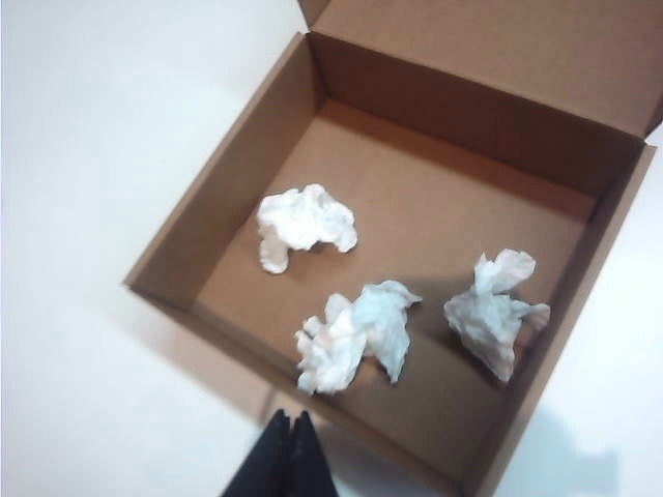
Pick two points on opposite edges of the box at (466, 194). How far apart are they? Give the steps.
Physical span ≈ 20.4 cm
Edges: (271, 73), (595, 275)
Span in pixels = √((595 - 271)² + (275 - 73)²) = 382 px
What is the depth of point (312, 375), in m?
0.246
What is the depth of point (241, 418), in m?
0.278
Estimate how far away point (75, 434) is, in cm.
29.8
